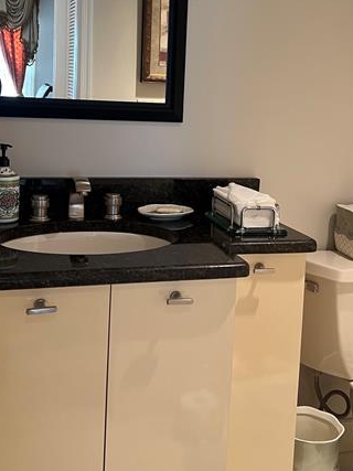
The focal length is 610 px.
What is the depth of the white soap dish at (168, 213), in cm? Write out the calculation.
Edges: (138, 212), (193, 212)
True size ~ 16.0 cm
Size in pixels = 193 - 138 = 55 px
Depth = focal length * true size / size in pixels = 610 * 16.0 / 55 = 177.5 cm
